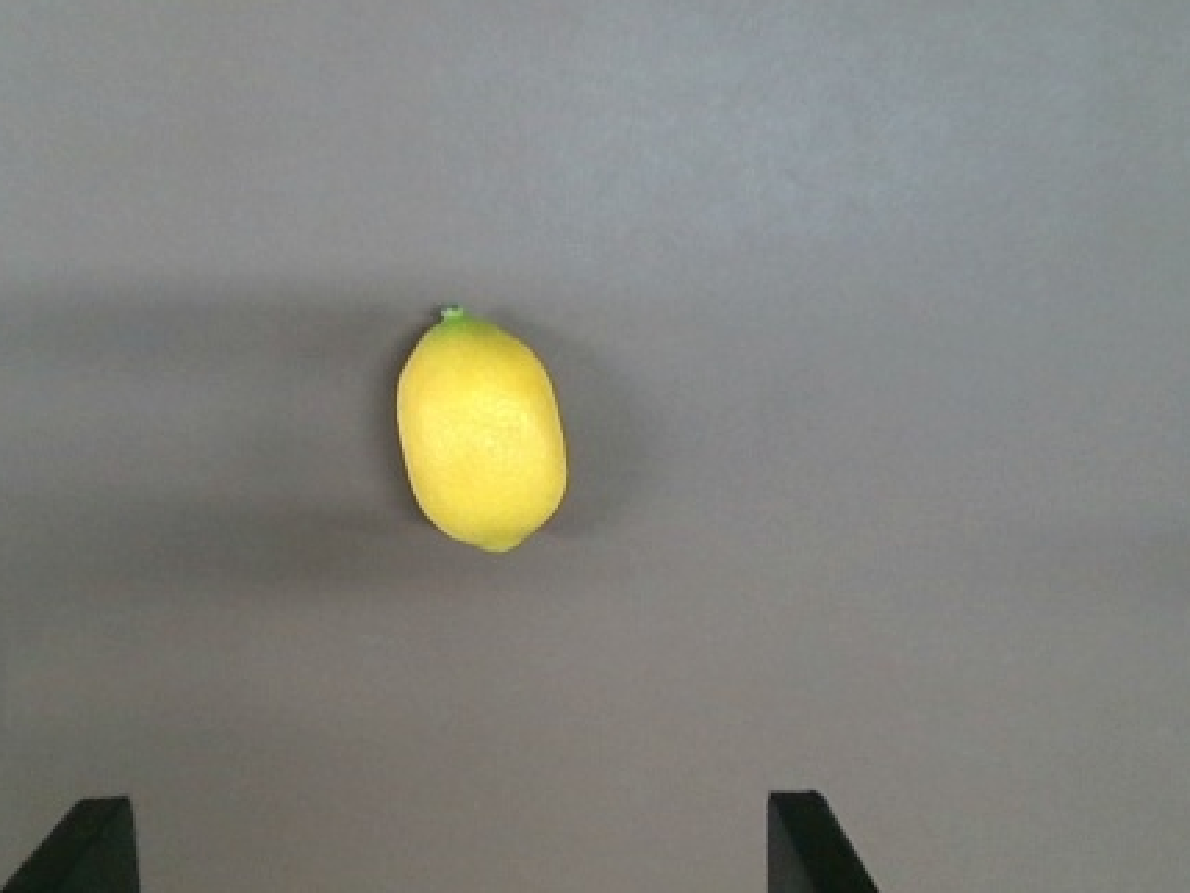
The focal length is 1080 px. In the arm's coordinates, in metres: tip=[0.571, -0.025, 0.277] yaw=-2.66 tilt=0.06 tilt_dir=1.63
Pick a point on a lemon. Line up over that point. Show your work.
Lemon: at (481, 434)
Where the gripper would land: (505, 477)
Gap right in the picture ≈ -0.009 m
Gap up in the picture ≈ 0.016 m
Picture right, in the arm's axes = (cos(yaw), sin(yaw)) = (cos(-2.66), sin(-2.66)) = (-0.886, -0.463)
Picture up, in the arm's axes = (-sin(yaw), cos(yaw)) = (0.463, -0.886)
Move = gap right * picture right + gap up * picture up = -0.009 * (-0.886, -0.463) + 0.016 * (0.463, -0.886) = (0.015, -0.010) m
Goal = tip + move = (0.571, -0.025) + (0.015, -0.010) = (0.586, -0.035) m
Distance to move = sqrt(0.015^2 + (-0.010)^2) = 0.018 m
Lined up already (within 0.02 m)? 0.018 < 0.02, so yes
